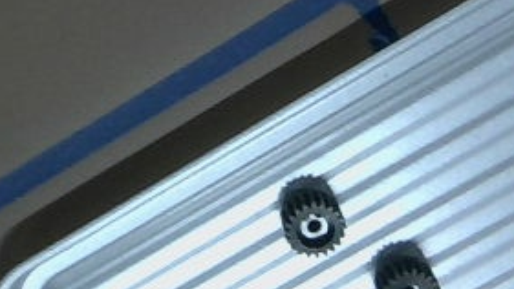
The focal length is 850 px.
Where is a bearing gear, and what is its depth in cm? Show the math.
Pixel: (311, 218)
Opposite edges: (298, 178), (323, 253)
Size in the image = sqrt((323 - 298)^2 + (253 - 178)^2) = 79 px
Actual size: about 2.7 cm
Depth = focal length * actual size / size in the image = 850 * 2.7 / 79 = 29.1 cm
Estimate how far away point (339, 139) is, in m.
0.29
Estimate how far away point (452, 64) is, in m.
0.29
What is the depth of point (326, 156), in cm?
29.7
